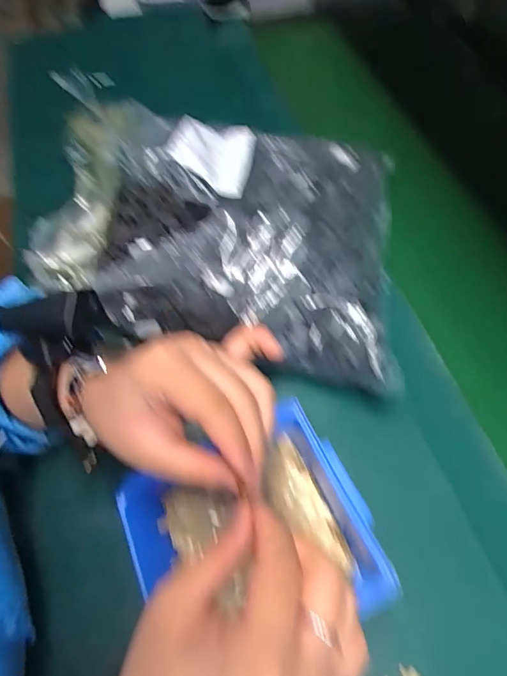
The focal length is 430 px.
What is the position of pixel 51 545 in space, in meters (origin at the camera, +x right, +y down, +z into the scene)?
(-0.148, 0.152, 0.314)

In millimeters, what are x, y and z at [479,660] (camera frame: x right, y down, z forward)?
(144, 206, 273)

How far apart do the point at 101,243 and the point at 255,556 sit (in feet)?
1.00

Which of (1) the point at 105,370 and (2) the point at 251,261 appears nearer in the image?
(1) the point at 105,370

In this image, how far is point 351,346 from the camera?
32.2cm

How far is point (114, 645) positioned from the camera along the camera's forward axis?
0.28m

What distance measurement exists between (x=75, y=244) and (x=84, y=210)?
3.2 centimetres

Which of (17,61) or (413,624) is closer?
(413,624)

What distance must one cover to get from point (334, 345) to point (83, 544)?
0.781ft

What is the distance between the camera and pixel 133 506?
282 millimetres

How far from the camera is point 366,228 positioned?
0.36 meters

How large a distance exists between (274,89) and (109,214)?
0.41 metres

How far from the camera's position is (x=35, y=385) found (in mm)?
280

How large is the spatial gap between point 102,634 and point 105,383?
16.8 centimetres

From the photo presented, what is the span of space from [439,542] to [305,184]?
0.29 metres

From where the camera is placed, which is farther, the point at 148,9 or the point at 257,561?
the point at 148,9

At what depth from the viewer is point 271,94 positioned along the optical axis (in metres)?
0.68

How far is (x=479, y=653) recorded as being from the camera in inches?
10.83

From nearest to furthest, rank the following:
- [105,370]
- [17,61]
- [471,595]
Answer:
[105,370] < [471,595] < [17,61]

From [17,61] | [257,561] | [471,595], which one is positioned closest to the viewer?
[257,561]

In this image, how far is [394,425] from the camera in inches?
13.37

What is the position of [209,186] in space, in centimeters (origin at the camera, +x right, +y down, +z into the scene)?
(-3.3, -11.4, 32.5)

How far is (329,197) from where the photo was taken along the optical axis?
34.8cm
